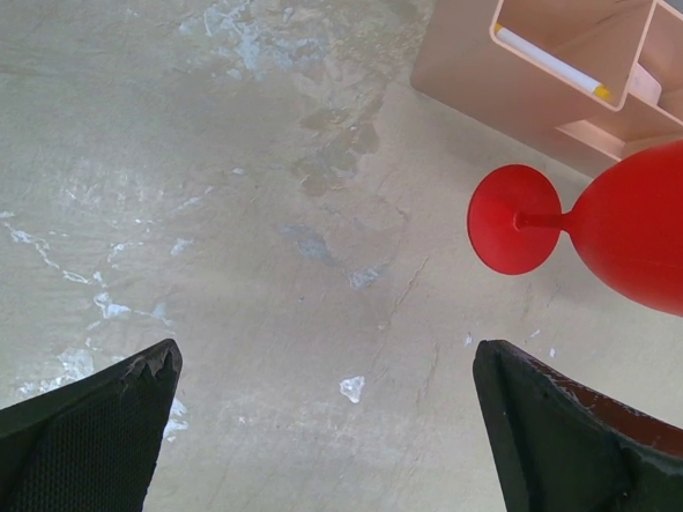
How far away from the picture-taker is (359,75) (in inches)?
11.68

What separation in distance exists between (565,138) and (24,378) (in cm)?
33.2

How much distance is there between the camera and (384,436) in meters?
0.317

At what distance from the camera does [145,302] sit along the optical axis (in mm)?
271

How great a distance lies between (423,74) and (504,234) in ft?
0.382

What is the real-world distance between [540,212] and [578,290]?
6.9 cm

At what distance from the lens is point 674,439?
76 millimetres

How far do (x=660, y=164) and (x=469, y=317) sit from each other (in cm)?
16.1

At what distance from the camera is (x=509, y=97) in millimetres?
272

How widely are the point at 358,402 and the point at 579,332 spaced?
0.573ft

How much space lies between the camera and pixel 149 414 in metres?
0.127

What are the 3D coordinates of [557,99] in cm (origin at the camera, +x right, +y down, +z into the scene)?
(11.4, -8.2, 25.6)

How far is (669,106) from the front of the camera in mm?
311

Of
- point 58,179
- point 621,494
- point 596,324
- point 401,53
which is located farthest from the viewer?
point 596,324

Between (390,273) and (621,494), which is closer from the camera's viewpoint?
(621,494)

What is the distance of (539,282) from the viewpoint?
0.343m

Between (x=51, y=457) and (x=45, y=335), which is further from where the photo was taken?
(x=45, y=335)

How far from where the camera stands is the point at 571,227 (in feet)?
0.809

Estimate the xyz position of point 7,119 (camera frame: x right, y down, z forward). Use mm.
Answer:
(-163, -66, 249)

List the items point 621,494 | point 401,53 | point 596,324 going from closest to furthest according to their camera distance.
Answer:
1. point 621,494
2. point 401,53
3. point 596,324

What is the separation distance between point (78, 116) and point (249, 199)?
0.308 feet

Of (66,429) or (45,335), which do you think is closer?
(66,429)

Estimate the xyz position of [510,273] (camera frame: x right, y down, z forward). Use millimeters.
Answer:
(115, 12, 334)
